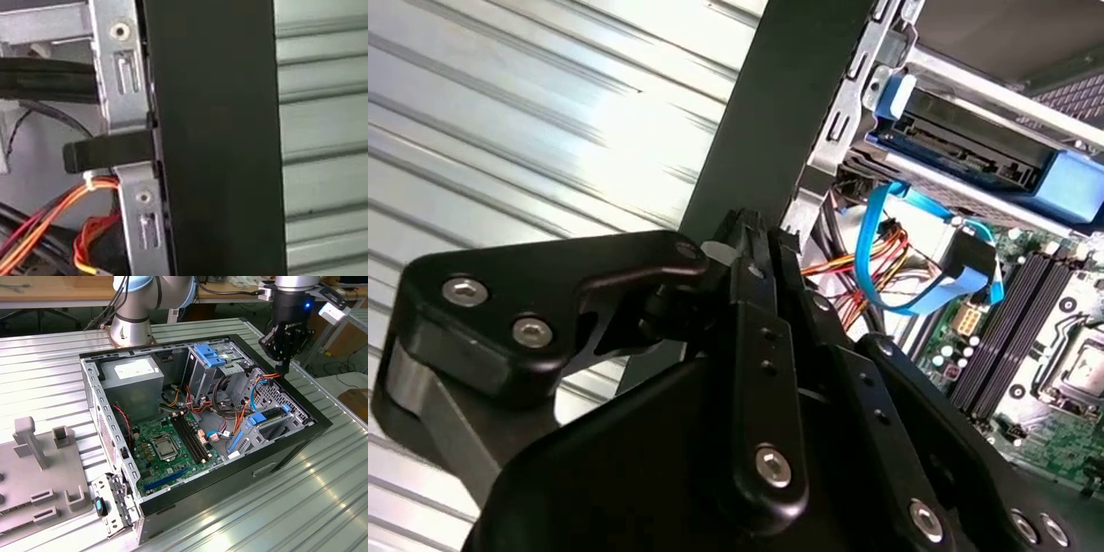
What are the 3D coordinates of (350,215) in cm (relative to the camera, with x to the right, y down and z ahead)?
(11.2, 5.2, 38.0)

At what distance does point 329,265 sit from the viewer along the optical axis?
0.39m

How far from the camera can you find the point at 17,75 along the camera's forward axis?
0.560 ft

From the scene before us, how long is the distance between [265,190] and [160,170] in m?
0.03

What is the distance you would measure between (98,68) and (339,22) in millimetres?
227

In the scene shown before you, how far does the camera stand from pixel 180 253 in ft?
0.55

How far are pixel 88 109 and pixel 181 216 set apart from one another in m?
0.16

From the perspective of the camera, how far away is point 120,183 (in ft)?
0.54

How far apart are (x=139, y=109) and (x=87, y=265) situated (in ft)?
0.18

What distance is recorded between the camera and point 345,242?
15.14 inches

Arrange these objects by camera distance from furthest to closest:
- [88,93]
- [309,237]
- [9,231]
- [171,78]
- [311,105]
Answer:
[309,237]
[311,105]
[9,231]
[88,93]
[171,78]

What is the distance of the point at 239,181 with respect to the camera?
16.5cm

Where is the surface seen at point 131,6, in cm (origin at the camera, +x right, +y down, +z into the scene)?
(-1.4, -3.4, 15.0)

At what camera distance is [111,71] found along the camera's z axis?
6.07 inches

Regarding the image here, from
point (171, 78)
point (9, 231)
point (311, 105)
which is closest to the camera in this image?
point (171, 78)

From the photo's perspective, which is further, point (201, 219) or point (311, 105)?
point (311, 105)

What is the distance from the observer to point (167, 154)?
0.519 feet

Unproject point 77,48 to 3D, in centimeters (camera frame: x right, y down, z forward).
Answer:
(-3.4, -2.8, 17.9)

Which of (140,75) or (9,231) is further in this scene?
(9,231)

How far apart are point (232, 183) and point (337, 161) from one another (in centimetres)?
22.0

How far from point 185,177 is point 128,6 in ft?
0.16

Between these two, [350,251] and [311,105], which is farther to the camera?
[350,251]

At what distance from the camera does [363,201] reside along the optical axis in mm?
379
